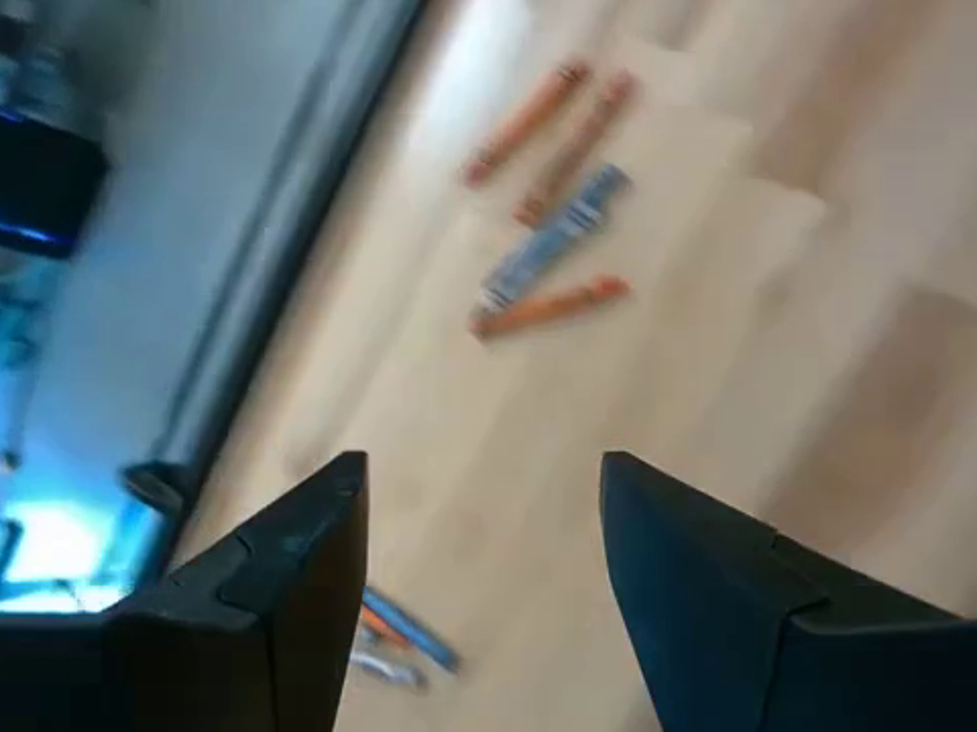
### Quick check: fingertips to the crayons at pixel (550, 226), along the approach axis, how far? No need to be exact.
25 cm

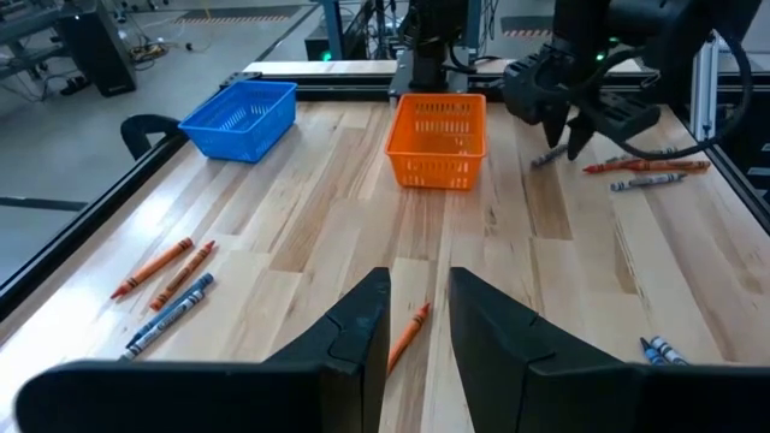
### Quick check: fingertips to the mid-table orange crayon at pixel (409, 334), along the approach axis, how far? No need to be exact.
17 cm

